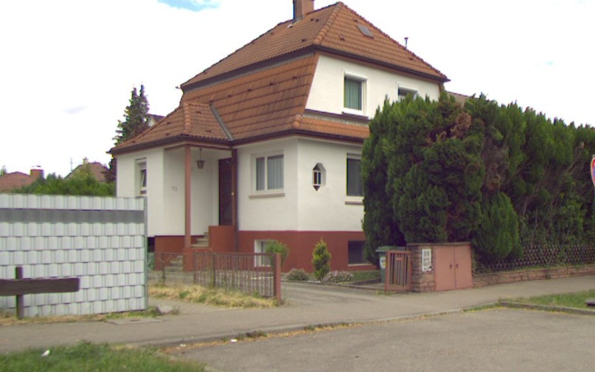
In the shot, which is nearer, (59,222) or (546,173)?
(59,222)

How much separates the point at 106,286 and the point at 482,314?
21.0ft

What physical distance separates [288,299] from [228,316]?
240cm

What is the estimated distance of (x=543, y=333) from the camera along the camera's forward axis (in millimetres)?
9566

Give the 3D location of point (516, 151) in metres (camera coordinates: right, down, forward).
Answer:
(5.53, -0.83, 16.60)

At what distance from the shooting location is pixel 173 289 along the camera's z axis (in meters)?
14.1

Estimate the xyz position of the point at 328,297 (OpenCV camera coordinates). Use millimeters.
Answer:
(643, 2178, 13385)

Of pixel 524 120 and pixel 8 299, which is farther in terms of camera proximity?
pixel 524 120

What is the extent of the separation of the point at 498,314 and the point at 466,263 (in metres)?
4.73

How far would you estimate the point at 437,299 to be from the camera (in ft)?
43.8

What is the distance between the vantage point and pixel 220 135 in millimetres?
22153

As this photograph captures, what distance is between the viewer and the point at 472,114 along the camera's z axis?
51.9 ft

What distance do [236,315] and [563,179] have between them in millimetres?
11926

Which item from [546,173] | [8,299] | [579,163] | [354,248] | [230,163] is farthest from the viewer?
[230,163]

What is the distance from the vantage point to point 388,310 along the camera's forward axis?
1173cm

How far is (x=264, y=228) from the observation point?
2158cm

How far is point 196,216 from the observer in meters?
23.4

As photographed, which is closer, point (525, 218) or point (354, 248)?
point (525, 218)

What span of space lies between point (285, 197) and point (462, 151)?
725cm

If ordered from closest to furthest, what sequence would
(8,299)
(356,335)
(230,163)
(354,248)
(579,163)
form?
(356,335) → (8,299) → (579,163) → (354,248) → (230,163)

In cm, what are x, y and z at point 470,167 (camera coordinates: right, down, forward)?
(395, -39, 1502)

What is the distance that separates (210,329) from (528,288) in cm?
957

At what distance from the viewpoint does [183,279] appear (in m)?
14.8
